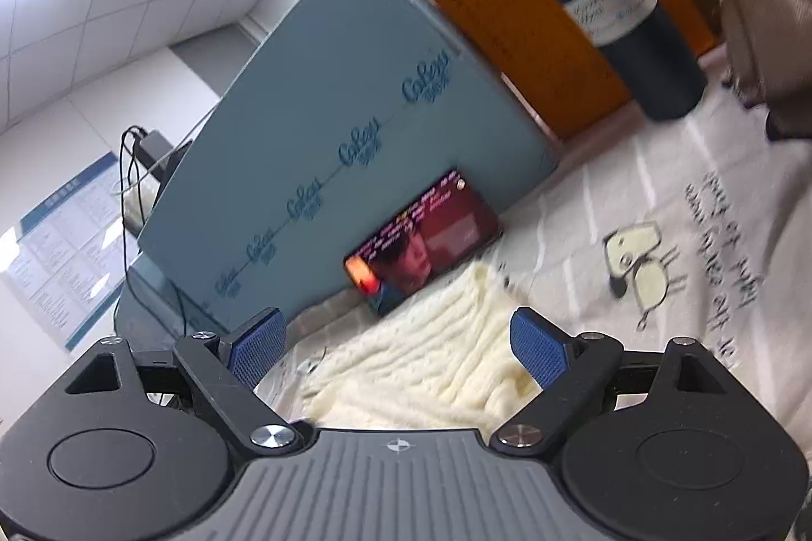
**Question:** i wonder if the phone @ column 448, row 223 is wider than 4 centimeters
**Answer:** Yes.

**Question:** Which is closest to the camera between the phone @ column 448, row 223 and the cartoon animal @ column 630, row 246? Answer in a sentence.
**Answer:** The cartoon animal is nearer.

